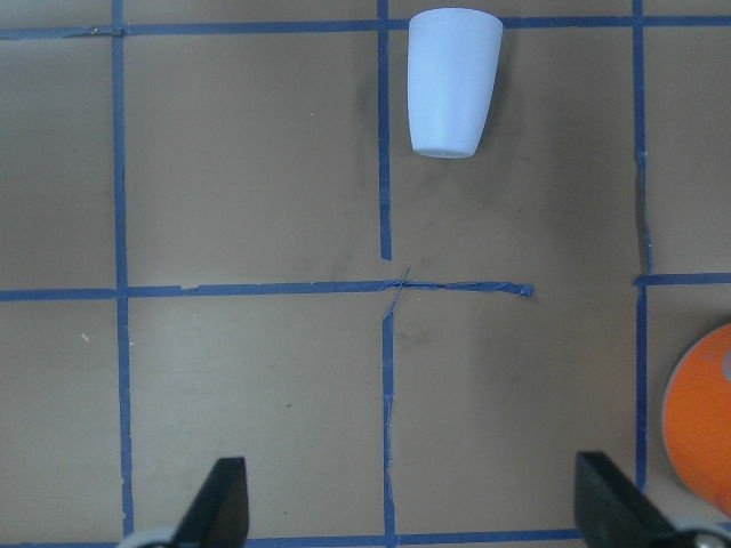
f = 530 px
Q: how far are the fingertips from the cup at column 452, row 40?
~349 millimetres
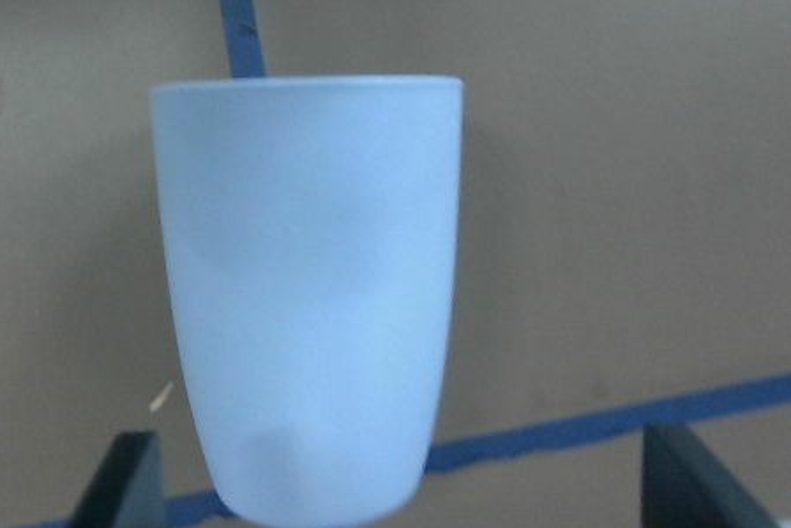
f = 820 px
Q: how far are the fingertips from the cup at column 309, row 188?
~57 millimetres
